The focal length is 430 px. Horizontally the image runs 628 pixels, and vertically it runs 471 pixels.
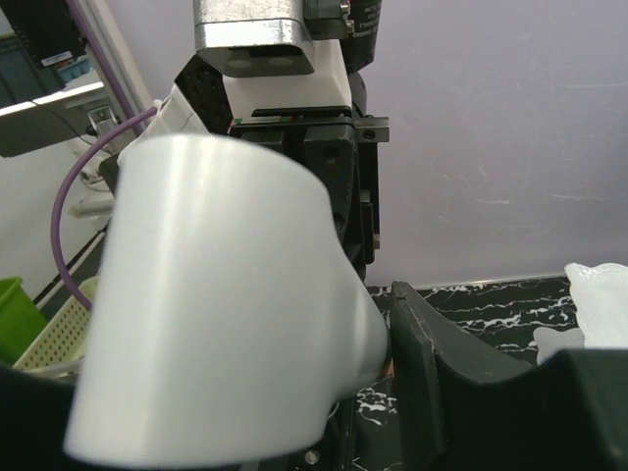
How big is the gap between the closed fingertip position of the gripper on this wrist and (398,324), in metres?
0.05

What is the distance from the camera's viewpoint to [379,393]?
63.7cm

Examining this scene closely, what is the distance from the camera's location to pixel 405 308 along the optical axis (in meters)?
0.11

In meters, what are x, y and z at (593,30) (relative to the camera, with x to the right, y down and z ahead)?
(0.388, -0.285, 0.556)

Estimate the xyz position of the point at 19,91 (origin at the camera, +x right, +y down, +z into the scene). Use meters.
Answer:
(-1.492, -0.730, 2.299)

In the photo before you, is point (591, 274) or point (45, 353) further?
point (45, 353)

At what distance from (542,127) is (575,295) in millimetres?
377

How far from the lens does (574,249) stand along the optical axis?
2.479 ft

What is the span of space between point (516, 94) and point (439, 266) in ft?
1.14

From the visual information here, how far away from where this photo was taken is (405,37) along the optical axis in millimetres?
604

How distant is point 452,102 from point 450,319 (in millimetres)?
361

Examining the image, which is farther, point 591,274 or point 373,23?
point 591,274

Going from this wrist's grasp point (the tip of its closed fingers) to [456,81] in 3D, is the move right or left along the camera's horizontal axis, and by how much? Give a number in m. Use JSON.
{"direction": "right", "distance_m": 0.210}

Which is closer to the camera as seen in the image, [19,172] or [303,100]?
[303,100]

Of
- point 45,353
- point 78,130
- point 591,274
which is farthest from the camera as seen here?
point 78,130

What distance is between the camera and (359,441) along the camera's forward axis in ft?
1.92

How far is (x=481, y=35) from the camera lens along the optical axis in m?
0.59

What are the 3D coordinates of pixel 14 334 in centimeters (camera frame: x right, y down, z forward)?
(-122.7, 40.7, 185.0)

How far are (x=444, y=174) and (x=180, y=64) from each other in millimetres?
467

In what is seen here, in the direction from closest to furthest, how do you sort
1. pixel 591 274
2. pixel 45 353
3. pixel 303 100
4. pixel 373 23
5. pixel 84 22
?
pixel 303 100, pixel 373 23, pixel 591 274, pixel 84 22, pixel 45 353

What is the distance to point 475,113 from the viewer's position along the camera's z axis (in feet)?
2.12

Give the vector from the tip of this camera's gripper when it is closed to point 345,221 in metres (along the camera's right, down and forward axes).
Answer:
(0.010, -0.026, 0.056)

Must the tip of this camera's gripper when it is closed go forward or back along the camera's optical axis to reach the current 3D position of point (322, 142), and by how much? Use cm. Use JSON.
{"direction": "forward", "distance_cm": 4.2}

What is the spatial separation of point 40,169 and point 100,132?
201.0cm

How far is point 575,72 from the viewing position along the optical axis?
58.9 centimetres

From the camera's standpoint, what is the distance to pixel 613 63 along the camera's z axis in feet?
1.88

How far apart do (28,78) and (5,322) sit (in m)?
1.25
